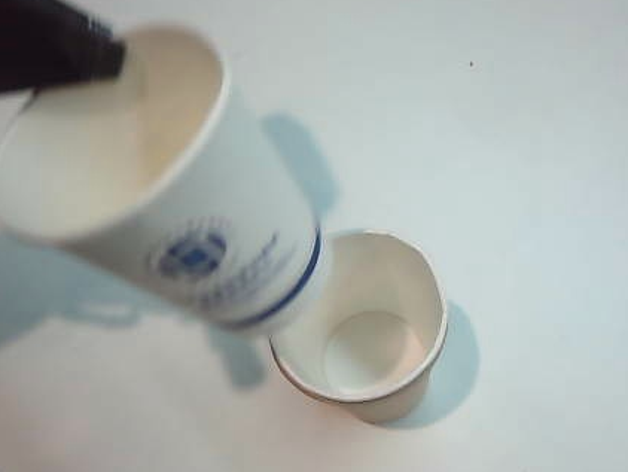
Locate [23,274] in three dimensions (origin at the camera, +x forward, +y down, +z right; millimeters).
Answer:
(436, 25, -187)

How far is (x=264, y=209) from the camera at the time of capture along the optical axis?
7.43 inches

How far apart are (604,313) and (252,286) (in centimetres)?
23.1

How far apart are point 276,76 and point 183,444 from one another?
0.817 feet

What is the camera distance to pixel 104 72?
0.196m

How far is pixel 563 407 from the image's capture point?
33.7cm

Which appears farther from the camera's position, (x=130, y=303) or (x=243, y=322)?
(x=130, y=303)

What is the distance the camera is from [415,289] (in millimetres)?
312

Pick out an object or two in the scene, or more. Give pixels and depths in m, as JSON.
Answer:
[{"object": "held cup", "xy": [162, 194], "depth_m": 0.158}]

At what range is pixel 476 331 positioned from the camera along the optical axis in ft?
1.191

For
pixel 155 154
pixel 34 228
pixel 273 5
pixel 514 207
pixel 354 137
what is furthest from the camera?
pixel 273 5

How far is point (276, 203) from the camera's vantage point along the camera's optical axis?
194 millimetres

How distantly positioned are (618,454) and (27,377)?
32.8 cm

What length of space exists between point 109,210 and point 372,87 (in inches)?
10.91

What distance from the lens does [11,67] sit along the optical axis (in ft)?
0.603

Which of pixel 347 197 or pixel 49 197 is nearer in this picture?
pixel 49 197

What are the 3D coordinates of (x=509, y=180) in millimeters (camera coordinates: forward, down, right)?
(399, -32, 115)

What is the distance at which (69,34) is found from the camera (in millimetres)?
184
